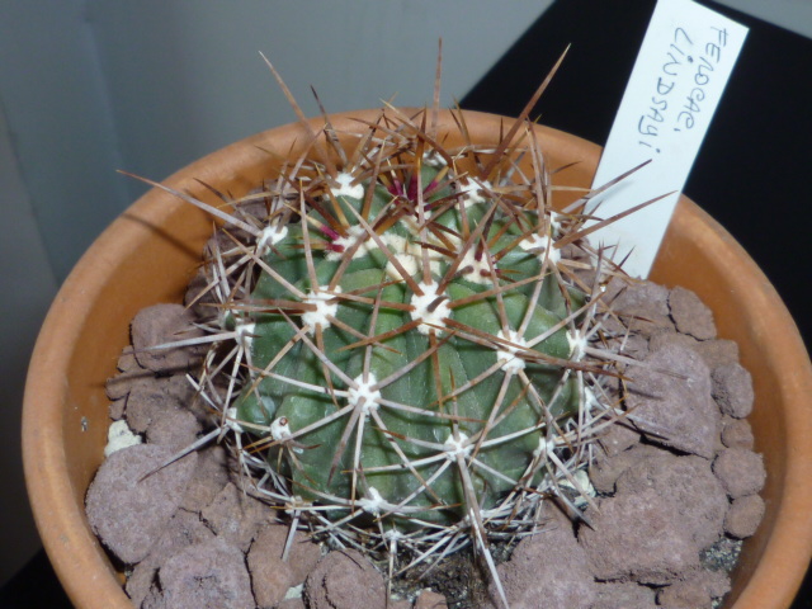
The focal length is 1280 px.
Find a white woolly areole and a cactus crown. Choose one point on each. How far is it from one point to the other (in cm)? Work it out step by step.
White woolly areole: at (424, 308), depth ≈ 24.8 cm
Cactus crown: at (407, 336), depth ≈ 25.4 cm
Offset in the image plane ≈ 0.6 cm
Depth offset = 25.4 − 24.8 = 0.6 cm
Distance = √(offset in the image plane² + depth offset²) = √(0.6² + 0.6²) = 0.8 cm
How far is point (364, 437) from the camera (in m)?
0.259
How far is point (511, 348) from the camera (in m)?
0.252
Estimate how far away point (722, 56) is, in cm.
29.3
